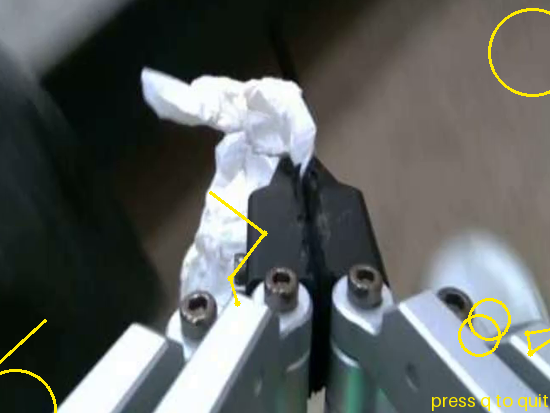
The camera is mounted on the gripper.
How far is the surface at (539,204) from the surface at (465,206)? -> 3.4 inches
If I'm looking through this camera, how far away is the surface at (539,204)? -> 20.9 inches
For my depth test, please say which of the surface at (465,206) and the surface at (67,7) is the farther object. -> the surface at (465,206)
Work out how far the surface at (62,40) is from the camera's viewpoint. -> 15.7 inches
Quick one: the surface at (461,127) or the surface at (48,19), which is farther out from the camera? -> the surface at (461,127)
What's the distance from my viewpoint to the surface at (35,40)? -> 15.1 inches
